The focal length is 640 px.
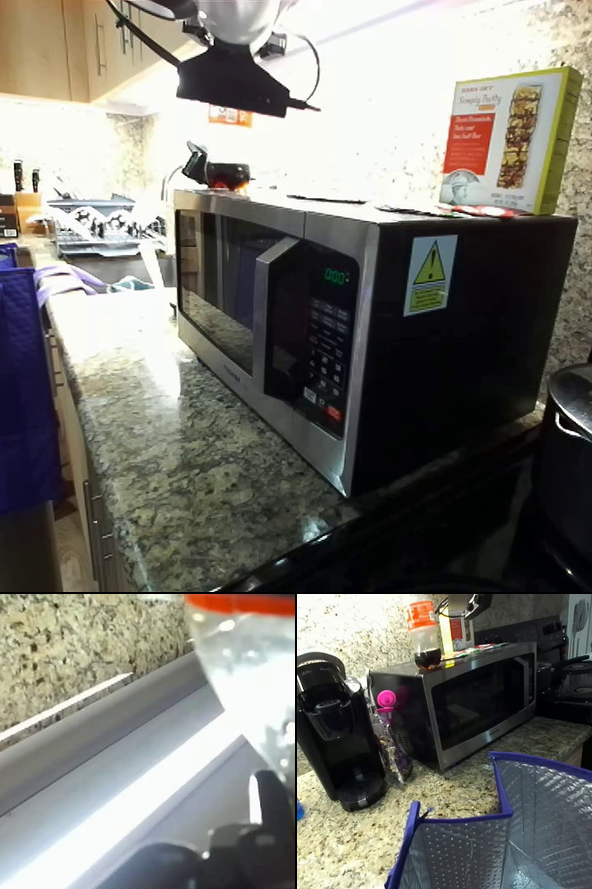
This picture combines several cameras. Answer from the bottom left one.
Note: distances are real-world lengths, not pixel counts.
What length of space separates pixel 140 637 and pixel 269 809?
576 mm

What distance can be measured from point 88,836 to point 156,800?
2.48 inches

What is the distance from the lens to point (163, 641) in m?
0.739

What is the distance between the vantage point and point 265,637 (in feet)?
0.364

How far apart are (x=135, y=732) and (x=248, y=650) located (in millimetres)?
526

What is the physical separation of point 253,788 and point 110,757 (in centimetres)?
44.4

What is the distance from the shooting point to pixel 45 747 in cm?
56.8

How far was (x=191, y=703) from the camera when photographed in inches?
27.51

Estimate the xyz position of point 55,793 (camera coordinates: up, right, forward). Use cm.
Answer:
(-4.3, -7.4, 53.7)

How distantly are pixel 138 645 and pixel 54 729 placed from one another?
162mm

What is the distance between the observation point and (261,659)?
0.115 metres

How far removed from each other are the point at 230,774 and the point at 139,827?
112mm

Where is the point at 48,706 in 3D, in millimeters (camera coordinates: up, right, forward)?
(31, -86, 585)

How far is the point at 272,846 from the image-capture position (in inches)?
4.85

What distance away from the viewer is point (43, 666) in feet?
1.897

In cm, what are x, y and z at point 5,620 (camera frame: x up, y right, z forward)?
(9.8, -11.3, 53.9)

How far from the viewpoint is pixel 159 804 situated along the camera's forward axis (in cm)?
48.7

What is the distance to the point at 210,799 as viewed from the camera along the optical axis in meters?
0.505
